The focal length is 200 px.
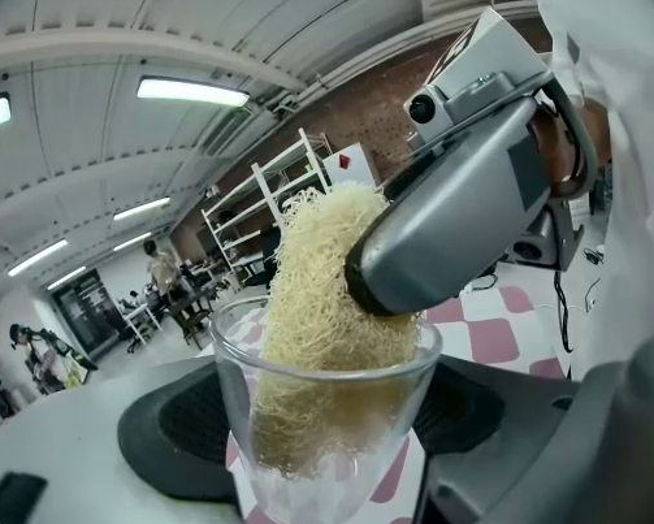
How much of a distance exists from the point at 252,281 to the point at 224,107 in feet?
8.29

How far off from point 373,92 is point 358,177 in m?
1.34

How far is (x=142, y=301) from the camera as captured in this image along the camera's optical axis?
172.95 inches

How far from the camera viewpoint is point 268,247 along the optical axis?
2936mm

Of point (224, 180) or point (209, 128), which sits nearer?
point (209, 128)

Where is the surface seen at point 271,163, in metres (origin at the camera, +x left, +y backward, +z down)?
(0.827, -2.663, -1.470)

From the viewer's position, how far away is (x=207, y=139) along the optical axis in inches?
104.62

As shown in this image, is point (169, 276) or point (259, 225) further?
point (259, 225)

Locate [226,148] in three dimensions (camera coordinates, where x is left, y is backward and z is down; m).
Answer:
(1.761, -2.943, -1.998)

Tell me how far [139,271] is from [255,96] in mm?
5680

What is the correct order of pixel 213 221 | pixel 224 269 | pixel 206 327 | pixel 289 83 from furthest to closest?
pixel 224 269
pixel 213 221
pixel 206 327
pixel 289 83

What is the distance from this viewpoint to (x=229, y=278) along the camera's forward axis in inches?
161.64

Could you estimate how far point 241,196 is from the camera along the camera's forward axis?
12.236ft

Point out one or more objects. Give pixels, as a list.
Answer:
- clear glass cup [329,472]

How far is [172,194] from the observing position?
396.5cm

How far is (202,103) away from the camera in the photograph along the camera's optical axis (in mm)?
1848

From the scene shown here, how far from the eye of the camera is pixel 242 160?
140.76 inches

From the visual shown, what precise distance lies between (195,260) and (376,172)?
18.976 ft
